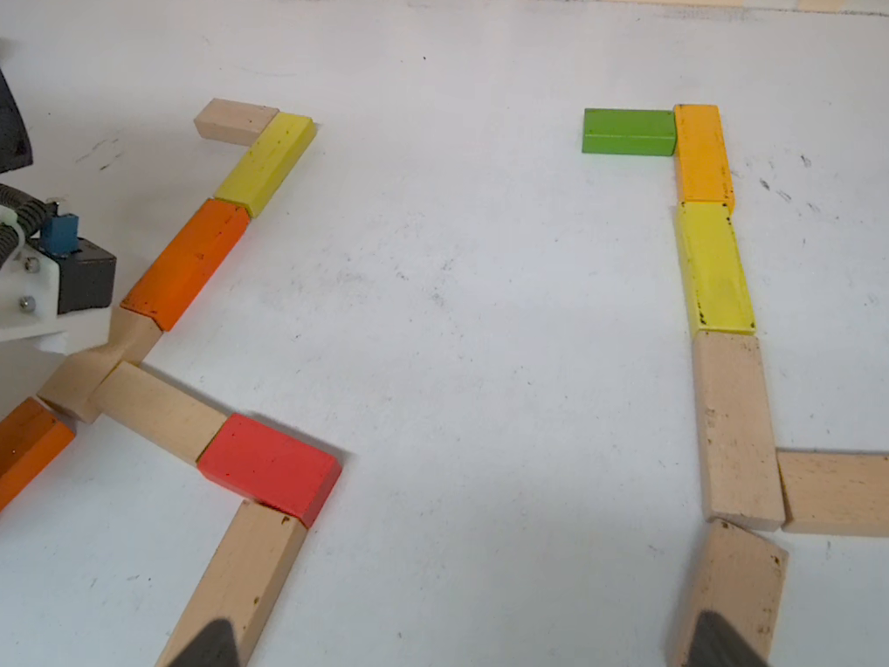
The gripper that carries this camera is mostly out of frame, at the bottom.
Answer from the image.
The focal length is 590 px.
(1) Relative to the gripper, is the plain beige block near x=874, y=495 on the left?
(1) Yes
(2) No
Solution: (2) No
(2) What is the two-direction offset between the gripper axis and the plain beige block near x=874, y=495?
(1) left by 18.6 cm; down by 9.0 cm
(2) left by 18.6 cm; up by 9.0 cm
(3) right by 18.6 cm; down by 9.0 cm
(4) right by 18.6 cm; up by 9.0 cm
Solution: (3) right by 18.6 cm; down by 9.0 cm
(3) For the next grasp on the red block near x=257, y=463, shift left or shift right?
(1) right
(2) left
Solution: (2) left
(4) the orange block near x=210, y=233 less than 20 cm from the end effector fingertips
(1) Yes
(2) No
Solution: (2) No
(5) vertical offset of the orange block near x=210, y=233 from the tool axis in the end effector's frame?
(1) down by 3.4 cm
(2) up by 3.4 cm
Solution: (1) down by 3.4 cm
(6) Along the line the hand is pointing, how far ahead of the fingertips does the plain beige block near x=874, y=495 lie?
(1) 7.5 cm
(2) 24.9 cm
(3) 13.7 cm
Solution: (3) 13.7 cm
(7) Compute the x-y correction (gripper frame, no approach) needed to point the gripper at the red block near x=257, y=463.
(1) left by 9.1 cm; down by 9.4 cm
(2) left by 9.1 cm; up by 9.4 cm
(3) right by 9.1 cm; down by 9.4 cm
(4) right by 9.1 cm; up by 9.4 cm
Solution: (1) left by 9.1 cm; down by 9.4 cm
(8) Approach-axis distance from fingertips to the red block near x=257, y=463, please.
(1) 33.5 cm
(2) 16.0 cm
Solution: (2) 16.0 cm
